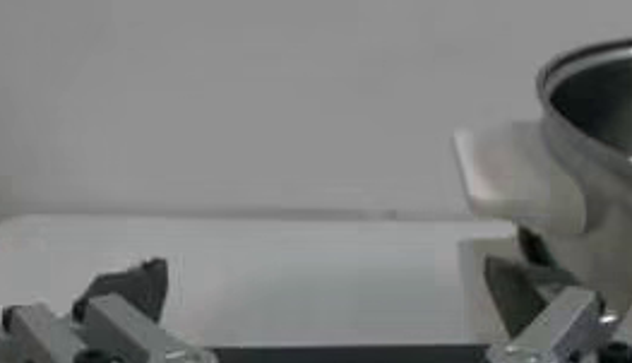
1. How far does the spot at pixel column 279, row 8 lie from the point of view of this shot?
66.1 cm
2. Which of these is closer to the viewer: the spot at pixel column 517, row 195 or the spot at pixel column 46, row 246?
the spot at pixel column 517, row 195
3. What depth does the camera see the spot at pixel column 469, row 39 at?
67.3 cm
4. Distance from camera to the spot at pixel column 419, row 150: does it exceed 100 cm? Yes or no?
no
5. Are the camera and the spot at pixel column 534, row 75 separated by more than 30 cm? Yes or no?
yes
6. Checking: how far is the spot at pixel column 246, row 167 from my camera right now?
72.2 cm
